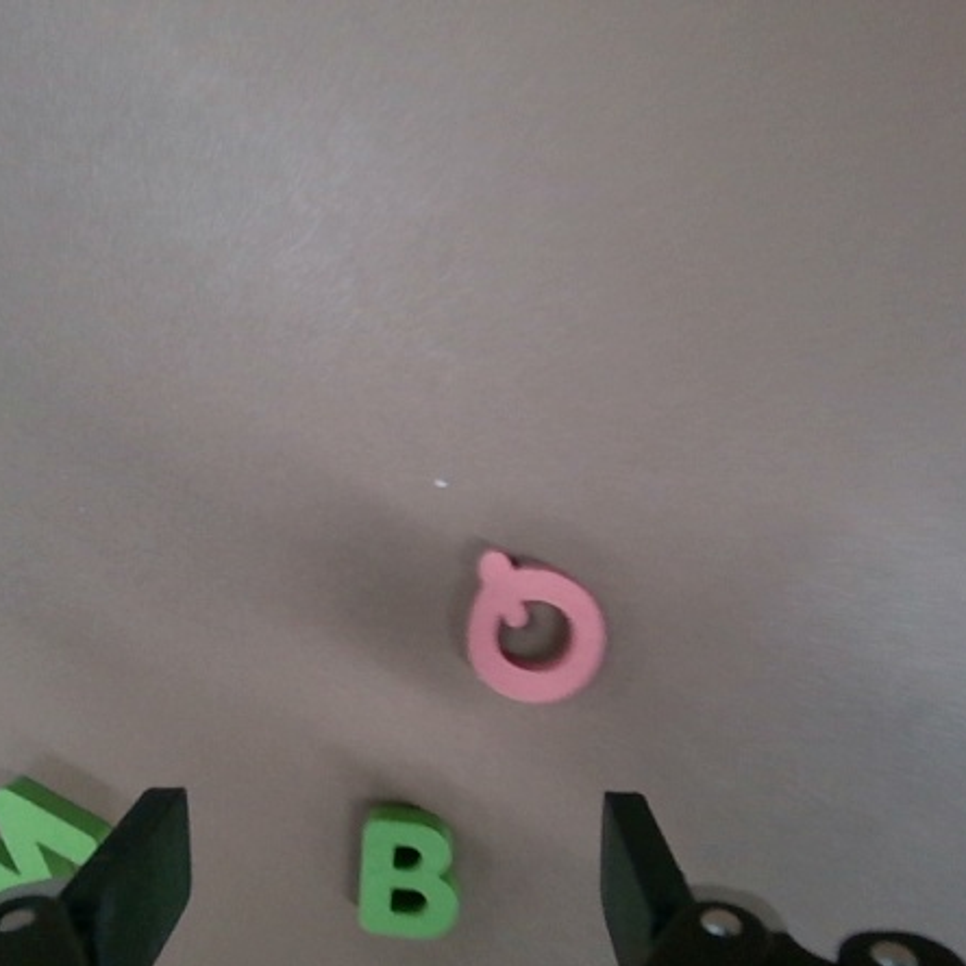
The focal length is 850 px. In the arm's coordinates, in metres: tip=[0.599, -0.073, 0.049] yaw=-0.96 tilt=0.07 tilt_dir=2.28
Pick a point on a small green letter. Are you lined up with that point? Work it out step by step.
Small green letter: pixel (407, 897)
Spot straight below the gripper: (419, 754)
Gap right in the image ≈ -0.004 m
Gap up in the image ≈ -0.039 m
Image right, in the arm's axes = (cos(yaw), sin(yaw)) = (cos(-0.96), sin(-0.96)) = (0.574, -0.819)
Image up, in the arm's axes = (-sin(yaw), cos(yaw)) = (0.819, 0.574)
Move = gap right × image right + gap up × image up = -0.004 × (0.574, -0.819) + (-0.039) × (0.819, 0.574) = (-0.034, -0.019) m
Goal = tip + move = (0.599, -0.073) + (-0.034, -0.019) = (0.565, -0.092) m
Distance to move = √((-0.034)² + (-0.019)²) = 0.039 m
Lined up (within 0.02 m)? 0.039 ≥ 0.02, so no
